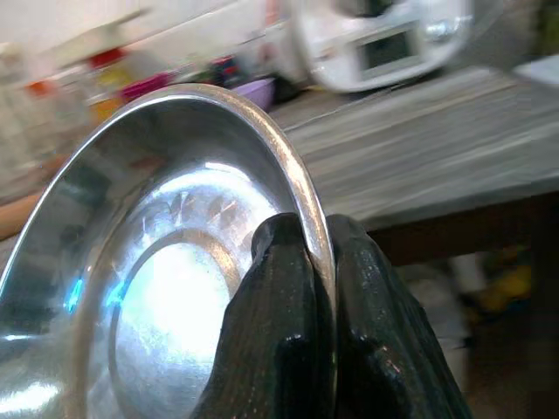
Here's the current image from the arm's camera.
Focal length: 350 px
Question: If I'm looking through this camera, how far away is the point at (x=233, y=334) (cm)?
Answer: Looks like 6.1 cm.

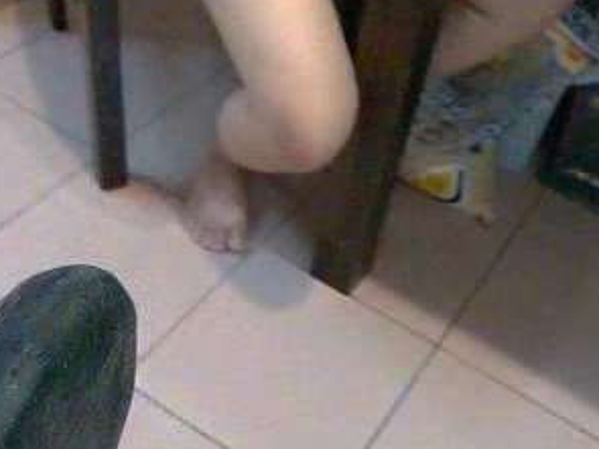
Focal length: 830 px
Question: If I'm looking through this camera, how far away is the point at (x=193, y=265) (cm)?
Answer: Looks like 105.3 cm.

